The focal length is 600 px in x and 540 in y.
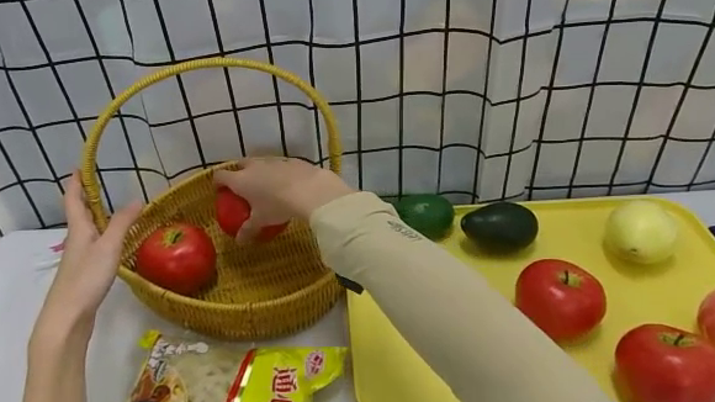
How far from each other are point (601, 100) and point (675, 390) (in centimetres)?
36.0

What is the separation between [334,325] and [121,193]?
345 millimetres

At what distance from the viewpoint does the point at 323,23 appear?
0.614m

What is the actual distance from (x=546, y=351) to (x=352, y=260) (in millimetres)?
149

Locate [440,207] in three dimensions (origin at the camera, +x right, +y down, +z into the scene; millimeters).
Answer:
(99, 7, 735)

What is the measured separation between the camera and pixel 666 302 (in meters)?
0.648

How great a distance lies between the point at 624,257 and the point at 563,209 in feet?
0.272

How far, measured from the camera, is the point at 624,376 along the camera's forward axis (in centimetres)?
55.2

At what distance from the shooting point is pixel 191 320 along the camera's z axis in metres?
0.593

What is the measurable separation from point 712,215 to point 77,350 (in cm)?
70.4

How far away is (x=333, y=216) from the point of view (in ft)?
1.521

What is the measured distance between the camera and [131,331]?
0.637 meters

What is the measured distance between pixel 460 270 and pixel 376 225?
78 mm

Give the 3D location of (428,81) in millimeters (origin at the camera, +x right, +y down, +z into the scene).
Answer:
(83, -154, 691)

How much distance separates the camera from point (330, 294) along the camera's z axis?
63.9 centimetres

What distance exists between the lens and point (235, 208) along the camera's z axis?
61.4cm

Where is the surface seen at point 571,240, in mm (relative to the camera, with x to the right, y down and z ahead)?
(241, 48, 707)

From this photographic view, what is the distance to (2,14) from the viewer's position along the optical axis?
0.582 metres
